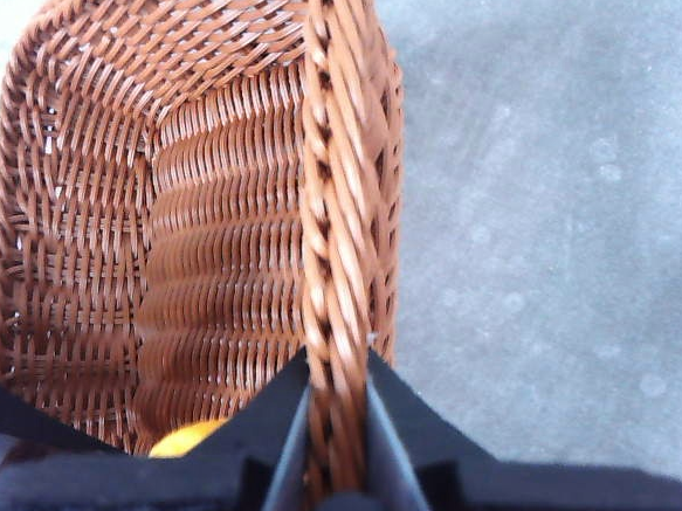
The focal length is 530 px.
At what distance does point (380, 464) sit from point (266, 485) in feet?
0.10

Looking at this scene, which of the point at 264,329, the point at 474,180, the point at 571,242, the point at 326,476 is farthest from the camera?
the point at 474,180

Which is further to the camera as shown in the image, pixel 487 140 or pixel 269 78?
pixel 487 140

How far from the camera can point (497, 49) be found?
0.31m

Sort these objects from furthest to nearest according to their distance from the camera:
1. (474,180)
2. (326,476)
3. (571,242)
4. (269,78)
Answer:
(474,180), (571,242), (269,78), (326,476)

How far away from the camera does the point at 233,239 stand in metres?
0.24

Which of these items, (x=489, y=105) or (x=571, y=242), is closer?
(x=571, y=242)

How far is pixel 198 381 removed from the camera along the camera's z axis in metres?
0.24

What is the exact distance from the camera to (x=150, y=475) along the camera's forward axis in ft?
0.18

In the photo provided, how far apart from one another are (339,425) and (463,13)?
0.943 ft

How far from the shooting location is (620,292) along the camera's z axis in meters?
0.26

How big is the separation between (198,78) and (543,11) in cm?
19.7

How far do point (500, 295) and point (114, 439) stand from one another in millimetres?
205

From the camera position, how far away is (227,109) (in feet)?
0.86

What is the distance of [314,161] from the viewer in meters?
0.12

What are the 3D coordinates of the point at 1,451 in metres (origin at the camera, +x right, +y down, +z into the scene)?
(-0.125, 0.072, 0.194)

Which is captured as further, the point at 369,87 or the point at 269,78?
the point at 269,78

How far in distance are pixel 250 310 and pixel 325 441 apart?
0.12 metres

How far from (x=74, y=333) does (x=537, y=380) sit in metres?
0.23

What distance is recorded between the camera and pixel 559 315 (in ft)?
0.89

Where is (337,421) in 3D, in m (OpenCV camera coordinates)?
(-0.001, 0.034, 0.108)

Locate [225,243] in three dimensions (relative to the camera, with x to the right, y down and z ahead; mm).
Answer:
(-53, -5, 243)

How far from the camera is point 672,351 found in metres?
0.25
